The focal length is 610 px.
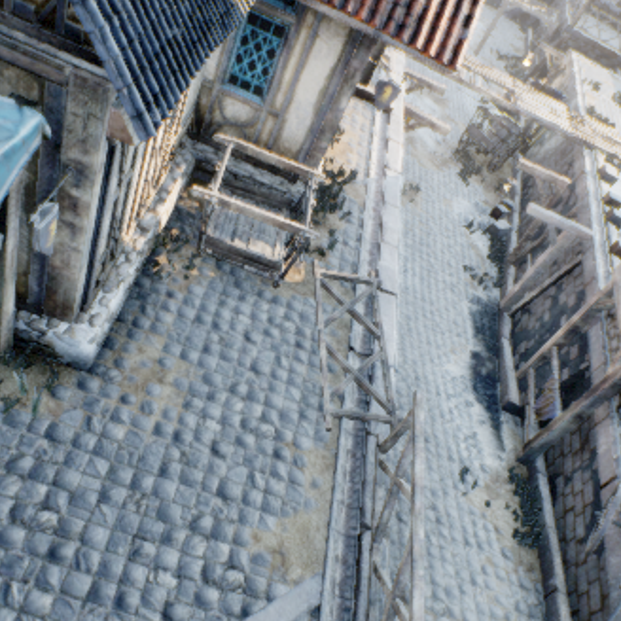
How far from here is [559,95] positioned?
975 inches

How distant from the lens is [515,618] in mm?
9169

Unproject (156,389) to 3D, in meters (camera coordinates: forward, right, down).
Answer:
(7.40, -1.93, 1.00)

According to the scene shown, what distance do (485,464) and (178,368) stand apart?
7.16 meters

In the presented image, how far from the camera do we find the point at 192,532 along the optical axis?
247 inches

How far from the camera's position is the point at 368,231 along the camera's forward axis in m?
11.8

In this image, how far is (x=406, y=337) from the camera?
49.1ft

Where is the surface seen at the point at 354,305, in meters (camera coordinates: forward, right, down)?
(10.00, 0.71, -0.03)

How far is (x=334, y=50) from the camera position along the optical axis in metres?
9.79

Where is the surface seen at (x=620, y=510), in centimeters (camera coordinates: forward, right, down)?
(920, 468, 307)

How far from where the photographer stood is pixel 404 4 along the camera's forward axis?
921 centimetres

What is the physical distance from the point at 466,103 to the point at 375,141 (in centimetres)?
1683

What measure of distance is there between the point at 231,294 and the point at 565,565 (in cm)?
716

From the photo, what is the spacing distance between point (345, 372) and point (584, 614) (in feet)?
17.0

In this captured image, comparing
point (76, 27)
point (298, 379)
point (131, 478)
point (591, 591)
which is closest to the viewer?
point (76, 27)

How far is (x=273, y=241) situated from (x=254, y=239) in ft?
1.14

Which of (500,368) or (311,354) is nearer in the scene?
(311,354)

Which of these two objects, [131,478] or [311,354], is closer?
[131,478]

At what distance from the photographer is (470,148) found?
84.9ft

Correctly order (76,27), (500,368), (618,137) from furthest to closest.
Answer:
(618,137) > (500,368) > (76,27)

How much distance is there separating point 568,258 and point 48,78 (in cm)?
1472

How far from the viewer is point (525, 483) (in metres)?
12.0

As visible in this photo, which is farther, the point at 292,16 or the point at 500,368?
the point at 500,368
